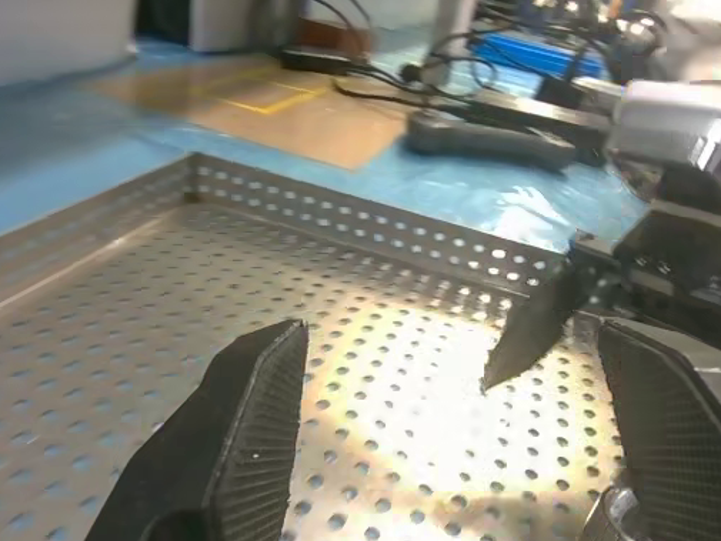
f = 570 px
- Which has the lower depth value, the roller at 618,540 or pixel 130,493?
- pixel 130,493
- Depth reading at pixel 521,114?
- around 73 centimeters
- depth check: pixel 493,303 beyond pixel 309,478?
- yes
- Judge whether pixel 234,116 lies more than 100 centimeters away from the camera.
- no
- Checking: how far is pixel 140,427 from my camera right now?
- around 24 centimeters
- I want to know how far pixel 653,196 is from the camera.
- around 22 centimeters
- Any idea how far the roller at 618,540 is from pixel 653,196?
- around 13 centimeters
- Compute the norm of the vector from pixel 234,116 to pixel 130,493.
- around 65 centimeters
